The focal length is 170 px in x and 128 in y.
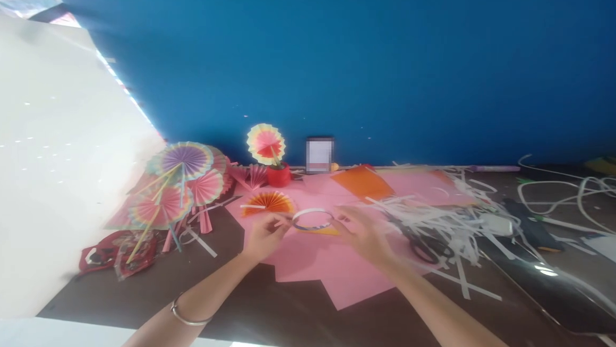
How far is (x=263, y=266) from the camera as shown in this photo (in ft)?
1.05

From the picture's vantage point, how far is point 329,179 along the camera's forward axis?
0.54m

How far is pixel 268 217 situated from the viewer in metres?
0.31

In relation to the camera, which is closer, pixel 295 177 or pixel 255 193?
pixel 255 193

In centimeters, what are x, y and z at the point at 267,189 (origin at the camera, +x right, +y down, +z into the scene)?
(-11.9, 6.3, 48.3)

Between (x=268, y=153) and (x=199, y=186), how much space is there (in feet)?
0.71

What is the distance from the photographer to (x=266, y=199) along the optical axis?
443mm

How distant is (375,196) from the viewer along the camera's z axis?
493mm

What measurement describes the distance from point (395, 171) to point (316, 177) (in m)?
0.24

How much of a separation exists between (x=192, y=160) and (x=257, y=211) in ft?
0.79

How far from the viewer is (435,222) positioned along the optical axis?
0.44 m

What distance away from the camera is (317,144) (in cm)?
50.2

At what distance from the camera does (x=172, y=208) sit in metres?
0.35

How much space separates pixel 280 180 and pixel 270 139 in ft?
0.51

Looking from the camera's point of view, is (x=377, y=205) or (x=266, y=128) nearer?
(x=266, y=128)

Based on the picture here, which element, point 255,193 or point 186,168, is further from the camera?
point 255,193

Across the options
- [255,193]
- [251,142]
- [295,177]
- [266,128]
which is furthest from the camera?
[295,177]

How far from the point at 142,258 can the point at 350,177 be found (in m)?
0.56

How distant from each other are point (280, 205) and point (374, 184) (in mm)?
278

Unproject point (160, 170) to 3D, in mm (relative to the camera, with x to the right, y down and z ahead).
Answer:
(-370, -8, 366)

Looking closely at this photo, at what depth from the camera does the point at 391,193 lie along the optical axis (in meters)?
0.50

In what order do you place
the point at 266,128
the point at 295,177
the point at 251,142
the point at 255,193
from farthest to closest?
the point at 295,177 → the point at 255,193 → the point at 266,128 → the point at 251,142

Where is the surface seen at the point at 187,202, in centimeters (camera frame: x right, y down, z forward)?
(-28.6, 9.3, 36.3)
